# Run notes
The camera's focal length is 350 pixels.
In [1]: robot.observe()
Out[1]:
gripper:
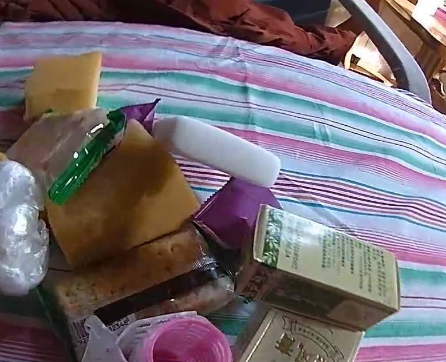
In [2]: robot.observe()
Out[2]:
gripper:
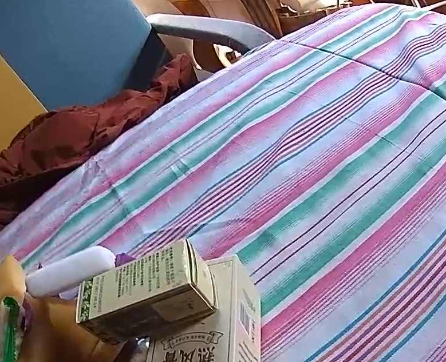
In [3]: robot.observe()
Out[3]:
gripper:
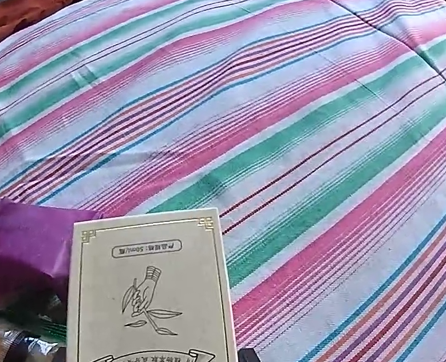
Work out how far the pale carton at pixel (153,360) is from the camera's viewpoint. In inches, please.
3.4 inches

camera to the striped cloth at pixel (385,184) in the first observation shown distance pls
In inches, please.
12.2 inches

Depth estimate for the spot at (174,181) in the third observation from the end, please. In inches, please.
6.6 inches

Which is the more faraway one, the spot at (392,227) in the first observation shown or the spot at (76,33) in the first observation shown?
the spot at (76,33) in the first observation shown

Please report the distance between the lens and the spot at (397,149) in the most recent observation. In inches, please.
8.0 inches

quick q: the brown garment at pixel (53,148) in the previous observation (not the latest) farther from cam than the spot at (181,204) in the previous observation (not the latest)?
yes

